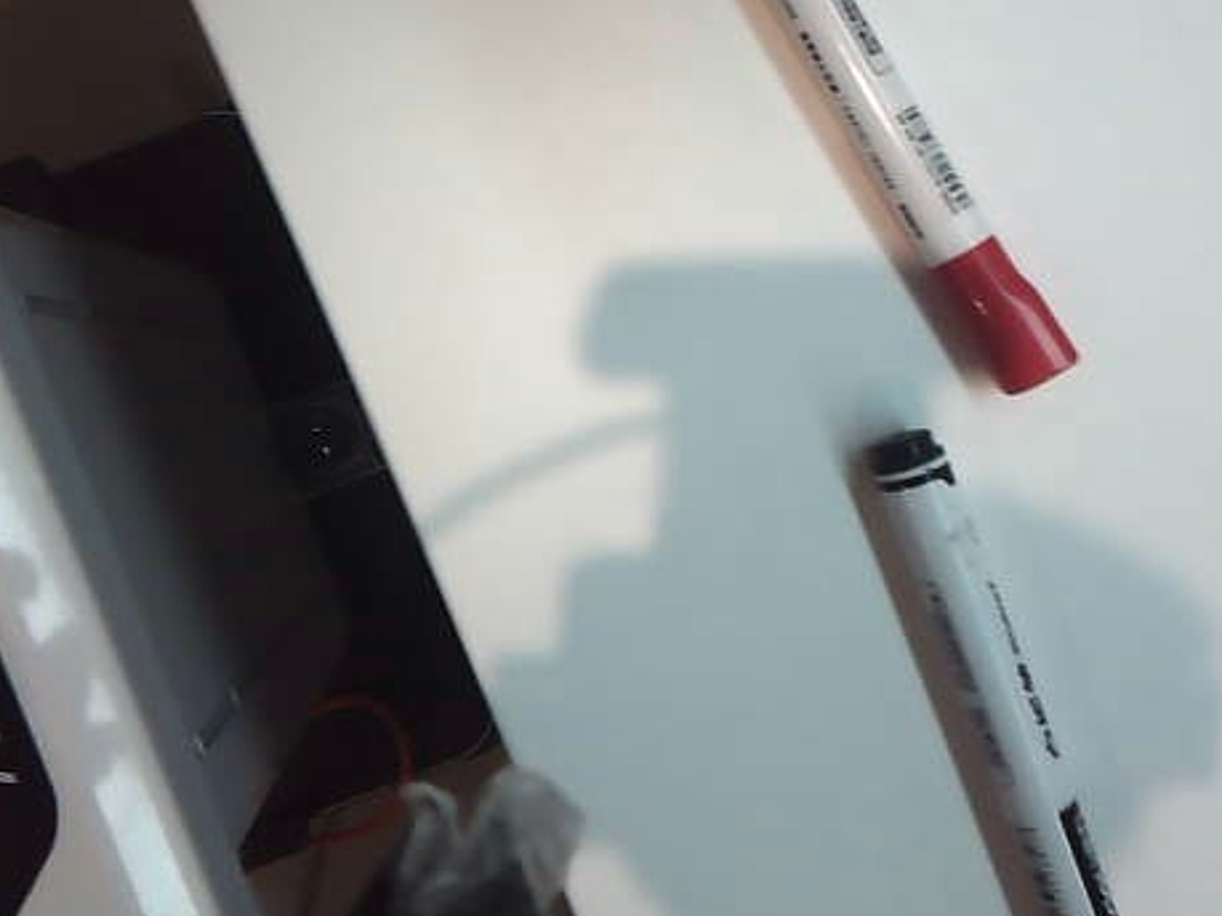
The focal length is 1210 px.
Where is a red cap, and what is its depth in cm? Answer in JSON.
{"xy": [1023, 339], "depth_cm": 24.4}
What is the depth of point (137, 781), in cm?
28.9
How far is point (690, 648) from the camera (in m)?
0.265
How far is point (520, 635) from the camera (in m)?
0.267
